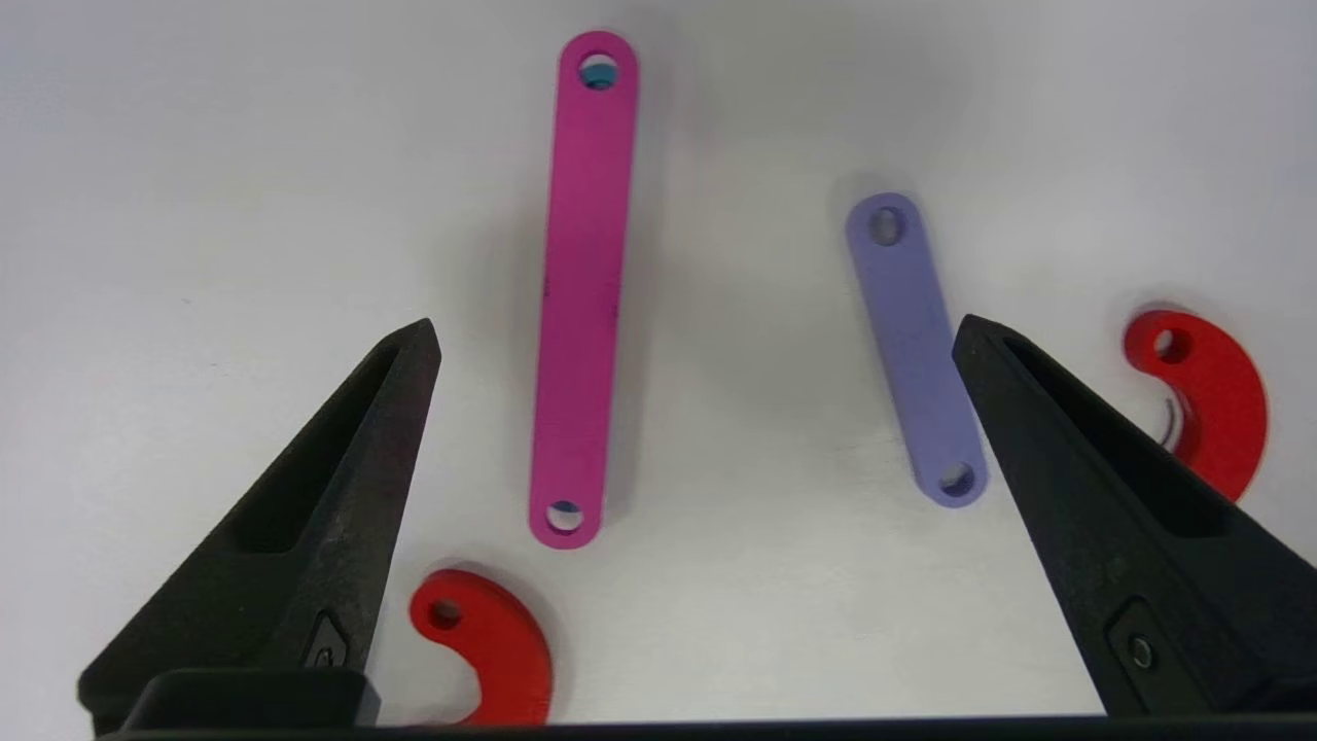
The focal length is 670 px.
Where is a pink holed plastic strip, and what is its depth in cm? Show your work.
Location: (597, 104)
Edges: (543, 287), (619, 292)
Apparent size = √((619 − 543)² + (292 − 287)²) = 76 px
Actual size ≈ 1.9 cm
Distance from the camera = focal length × actual size / apparent size = 670 × 1.9 / 76 = 16.8 cm
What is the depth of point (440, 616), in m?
0.186
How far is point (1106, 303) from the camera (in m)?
0.182
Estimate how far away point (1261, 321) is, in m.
0.183
